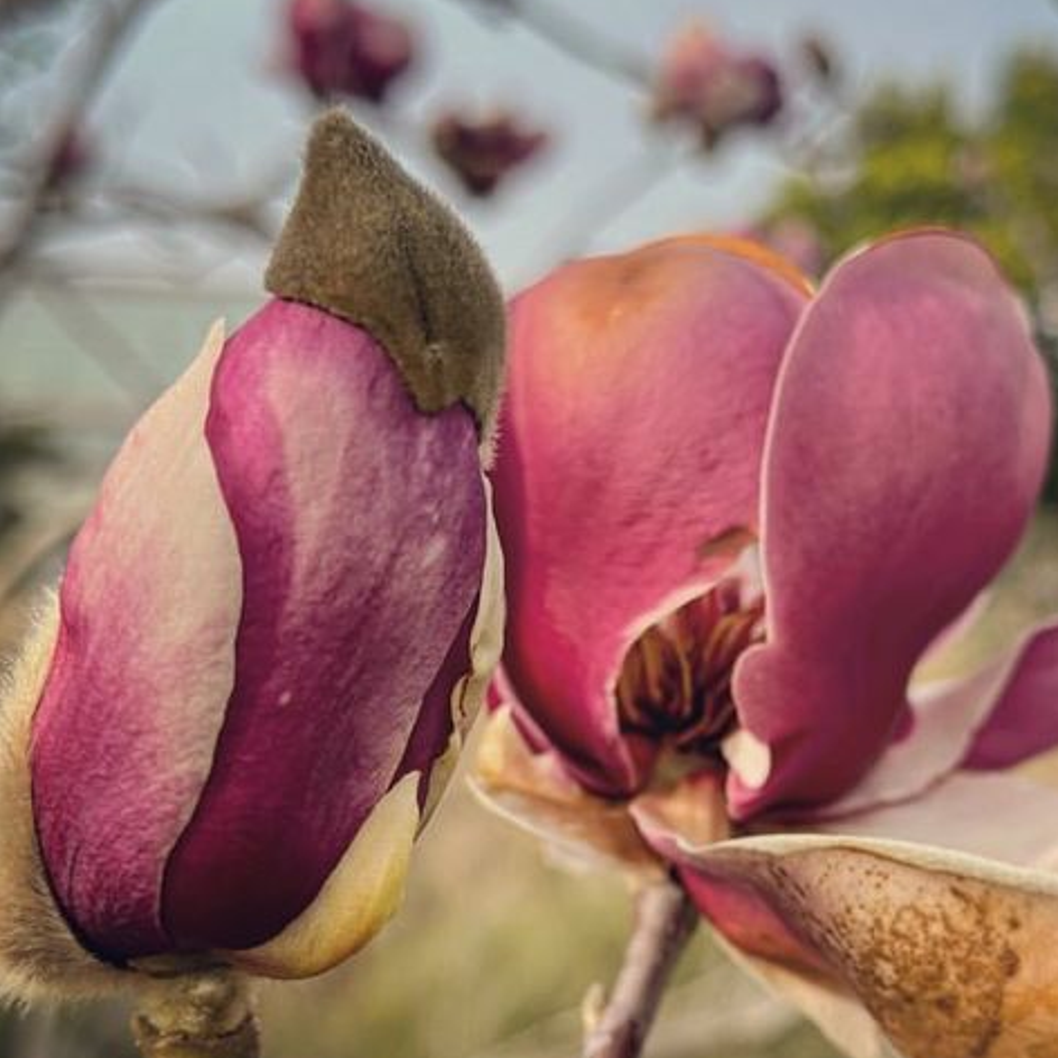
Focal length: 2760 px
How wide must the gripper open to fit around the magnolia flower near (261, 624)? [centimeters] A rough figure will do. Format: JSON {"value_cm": 4}
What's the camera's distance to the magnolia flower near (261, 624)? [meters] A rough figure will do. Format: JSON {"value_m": 0.24}
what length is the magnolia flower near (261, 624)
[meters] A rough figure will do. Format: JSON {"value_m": 0.07}
